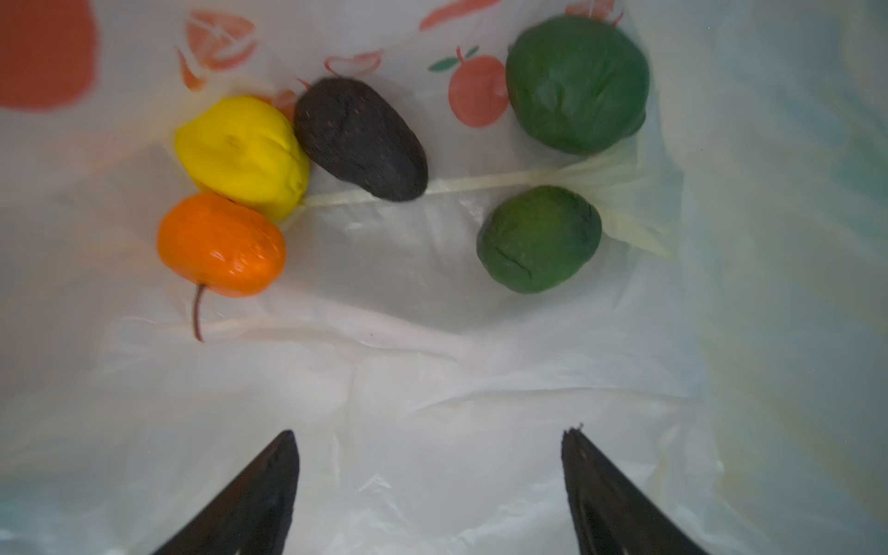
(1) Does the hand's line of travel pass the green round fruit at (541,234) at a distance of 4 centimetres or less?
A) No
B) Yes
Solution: A)
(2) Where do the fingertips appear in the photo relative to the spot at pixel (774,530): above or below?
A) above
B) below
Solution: A)
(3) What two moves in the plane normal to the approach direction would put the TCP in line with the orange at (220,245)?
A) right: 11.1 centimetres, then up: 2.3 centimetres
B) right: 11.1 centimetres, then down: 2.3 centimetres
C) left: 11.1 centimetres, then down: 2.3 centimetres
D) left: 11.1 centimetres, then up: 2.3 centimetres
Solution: D)
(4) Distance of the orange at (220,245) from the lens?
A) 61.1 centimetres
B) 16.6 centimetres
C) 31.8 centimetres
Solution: B)
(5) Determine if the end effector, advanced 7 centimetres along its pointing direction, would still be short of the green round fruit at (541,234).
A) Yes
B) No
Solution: A)
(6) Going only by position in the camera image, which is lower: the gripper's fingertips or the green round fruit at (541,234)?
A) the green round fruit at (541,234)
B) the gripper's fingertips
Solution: B)
